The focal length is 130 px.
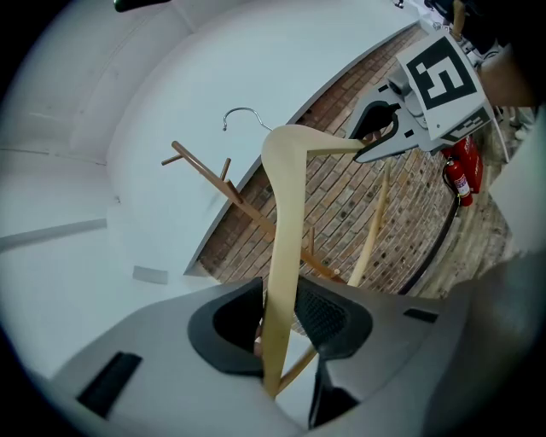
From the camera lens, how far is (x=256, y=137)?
1.724 feet

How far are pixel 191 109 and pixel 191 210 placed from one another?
0.591 meters

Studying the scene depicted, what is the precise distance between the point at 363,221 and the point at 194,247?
95.8 cm

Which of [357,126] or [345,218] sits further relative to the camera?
[345,218]

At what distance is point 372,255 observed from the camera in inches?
26.04

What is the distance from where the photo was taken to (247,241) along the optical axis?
74.8 centimetres

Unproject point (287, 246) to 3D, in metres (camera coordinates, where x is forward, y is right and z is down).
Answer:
(0.105, 0.011, 0.024)

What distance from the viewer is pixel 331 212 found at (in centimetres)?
66.2

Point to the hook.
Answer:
(238, 108)

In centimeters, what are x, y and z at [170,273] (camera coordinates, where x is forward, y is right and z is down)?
(65.1, -66.0, 35.9)

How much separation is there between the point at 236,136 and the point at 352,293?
0.669 m

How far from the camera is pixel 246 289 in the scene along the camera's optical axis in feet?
0.268

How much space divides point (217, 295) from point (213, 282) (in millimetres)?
916

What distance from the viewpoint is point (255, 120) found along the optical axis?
0.514 m

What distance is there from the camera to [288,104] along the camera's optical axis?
1.603ft

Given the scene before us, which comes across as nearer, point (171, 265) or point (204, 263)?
point (171, 265)

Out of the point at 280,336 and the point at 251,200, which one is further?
the point at 251,200

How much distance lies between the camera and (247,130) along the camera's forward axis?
524 mm
